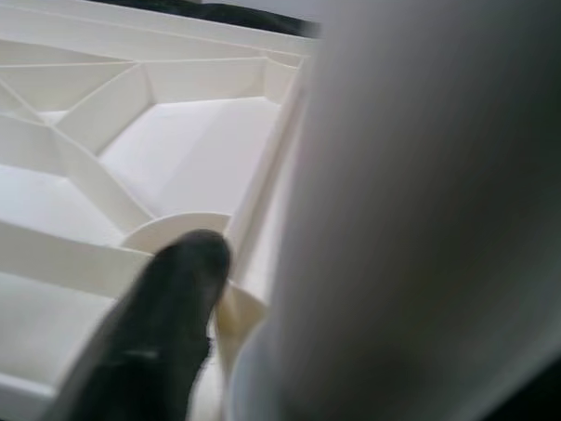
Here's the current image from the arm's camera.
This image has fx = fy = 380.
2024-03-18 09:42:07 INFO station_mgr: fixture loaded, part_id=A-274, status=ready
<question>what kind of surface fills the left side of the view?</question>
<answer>White ribbed panel with raised walls</answer>
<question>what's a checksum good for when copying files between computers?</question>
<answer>It lets you check that the copied data matches the original and wasn't corrupted on the way.</answer>
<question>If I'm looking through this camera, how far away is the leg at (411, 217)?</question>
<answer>5.3 cm</answer>
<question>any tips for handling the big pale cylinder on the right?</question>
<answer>Grip it evenly around its sides and keep it in line with its base so it doesn't tilt or scrape the ribs.</answer>
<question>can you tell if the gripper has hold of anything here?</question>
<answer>Not for certain; a dark fingertip is close to a big pale cylinder, but a firm grip isn't clear from this view.</answer>
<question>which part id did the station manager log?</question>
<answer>The logged part id is A-274.</answer>
